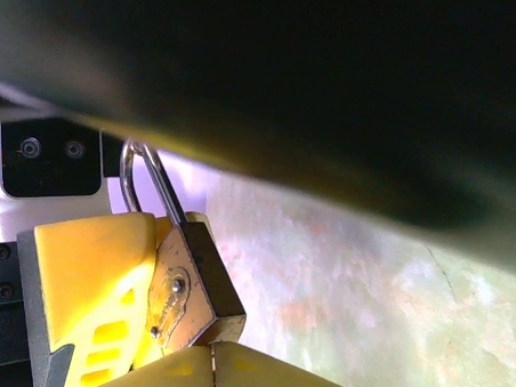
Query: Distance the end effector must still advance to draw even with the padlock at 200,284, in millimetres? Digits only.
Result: 8
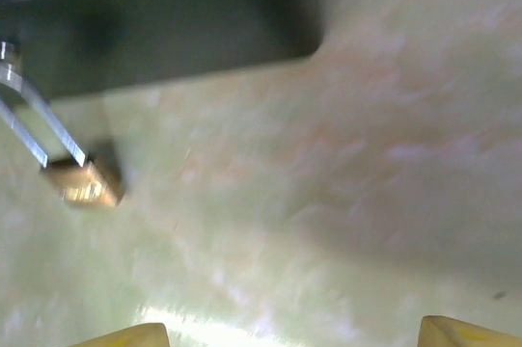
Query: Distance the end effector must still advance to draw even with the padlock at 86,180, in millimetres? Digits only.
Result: 89
